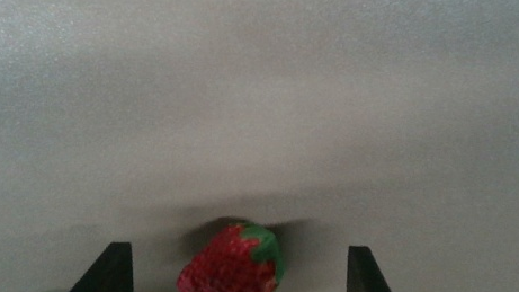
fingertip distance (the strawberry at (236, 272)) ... 0.5 in
